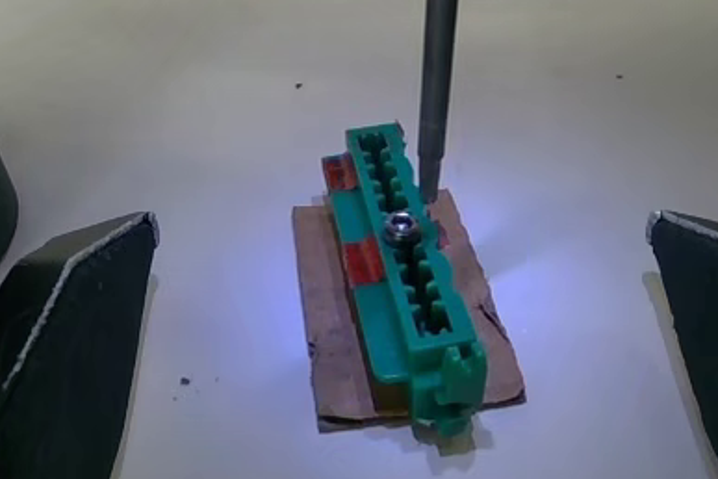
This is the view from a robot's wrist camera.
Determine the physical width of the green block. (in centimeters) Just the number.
1.3
